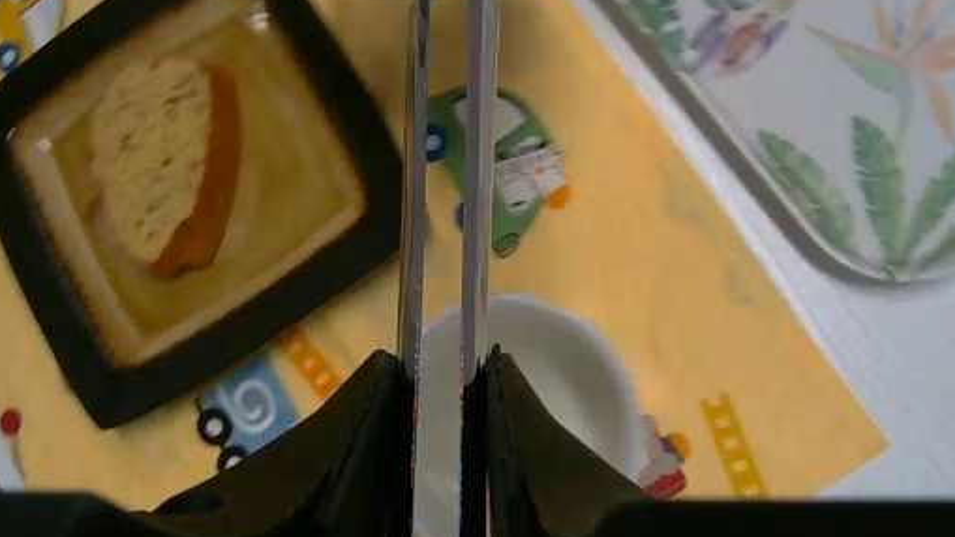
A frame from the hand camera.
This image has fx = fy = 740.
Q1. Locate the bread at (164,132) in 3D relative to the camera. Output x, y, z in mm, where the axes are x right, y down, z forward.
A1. (-151, -76, 354)

